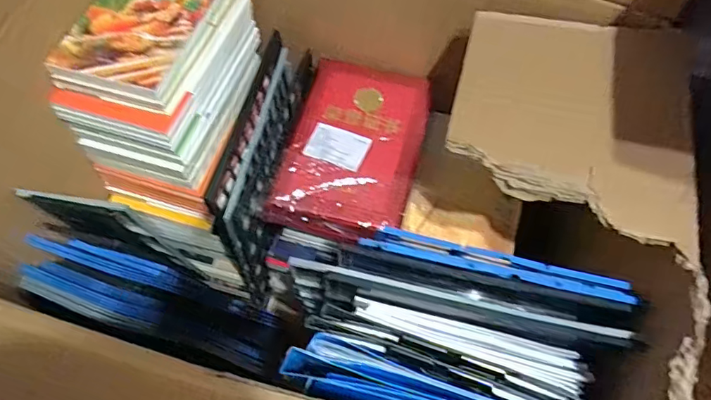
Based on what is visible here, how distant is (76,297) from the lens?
1.962ft

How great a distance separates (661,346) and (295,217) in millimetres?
370

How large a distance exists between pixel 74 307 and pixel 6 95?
0.244 metres

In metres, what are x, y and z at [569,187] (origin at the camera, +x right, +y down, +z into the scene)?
(0.175, -0.010, 0.427)

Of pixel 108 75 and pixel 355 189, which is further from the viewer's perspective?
pixel 355 189

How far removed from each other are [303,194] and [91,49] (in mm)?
264

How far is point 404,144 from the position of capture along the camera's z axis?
627mm

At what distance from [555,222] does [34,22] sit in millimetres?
641

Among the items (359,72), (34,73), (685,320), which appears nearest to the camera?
(685,320)

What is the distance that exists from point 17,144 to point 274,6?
36.9 cm

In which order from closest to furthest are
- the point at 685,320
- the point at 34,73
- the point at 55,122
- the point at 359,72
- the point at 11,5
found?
the point at 685,320 < the point at 11,5 < the point at 34,73 < the point at 55,122 < the point at 359,72

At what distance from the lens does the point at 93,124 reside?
23.09 inches

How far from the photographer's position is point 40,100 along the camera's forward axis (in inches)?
21.70

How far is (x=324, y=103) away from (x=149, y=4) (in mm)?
223

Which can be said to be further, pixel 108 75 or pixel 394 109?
pixel 394 109

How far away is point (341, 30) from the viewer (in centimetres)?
74.9

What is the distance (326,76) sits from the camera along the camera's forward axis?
2.214ft

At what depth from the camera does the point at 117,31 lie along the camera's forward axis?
0.548 metres

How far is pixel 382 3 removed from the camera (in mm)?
729

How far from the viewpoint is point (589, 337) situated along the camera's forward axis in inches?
17.23

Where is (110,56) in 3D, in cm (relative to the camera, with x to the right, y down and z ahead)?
(-24.8, -14.5, 52.8)

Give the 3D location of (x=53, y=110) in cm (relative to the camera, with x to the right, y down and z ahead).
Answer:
(-32.5, -9.6, 56.2)
